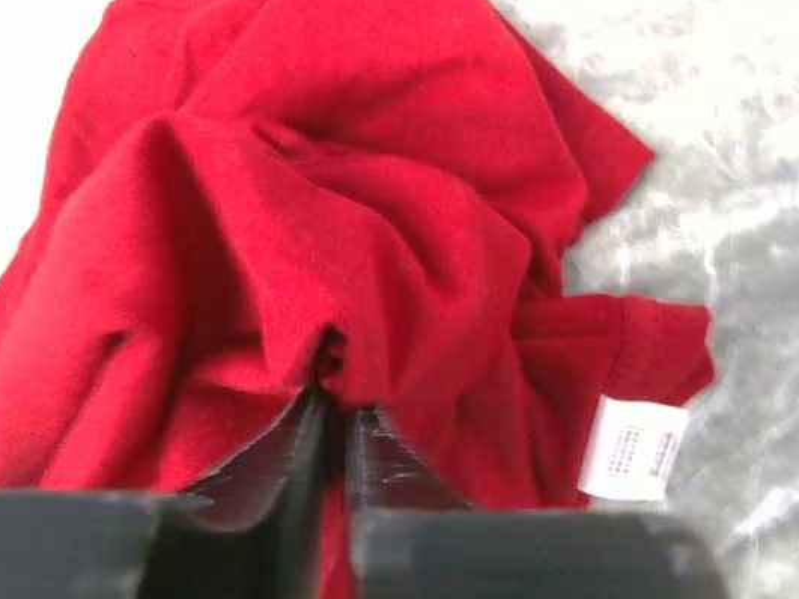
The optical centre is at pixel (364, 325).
From the gripper camera's point of view, where exactly is the small white tag? Please answer with x, y, z in mm using the axes x right, y down, z forward.
=> (71, 29, 153)
